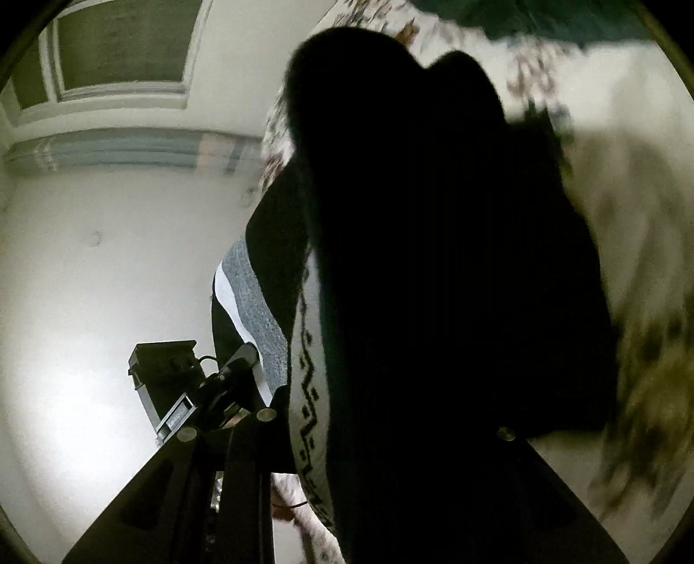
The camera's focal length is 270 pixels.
Estimate how far from the lens the spot at (160, 173) is. I need it in m. -> 1.37 m.
Need to know if the spot at (231, 141) is further from the camera than the spot at (237, 115). -> Yes.
For this image, determine the depth of the spot at (131, 401). I need it in m. -> 1.16 m.
Distance from the spot at (237, 115) to the spot at (168, 165)? I need it in m. -> 0.59 m.
Guess how far the spot at (168, 165) is from the lens. I need it in m. -> 1.32 m.
